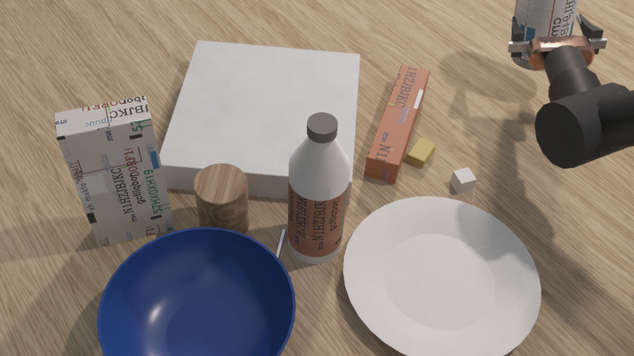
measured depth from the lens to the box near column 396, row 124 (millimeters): 852
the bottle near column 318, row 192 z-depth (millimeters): 647
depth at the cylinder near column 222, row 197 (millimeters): 709
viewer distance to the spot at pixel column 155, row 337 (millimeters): 675
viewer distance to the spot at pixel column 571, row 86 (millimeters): 703
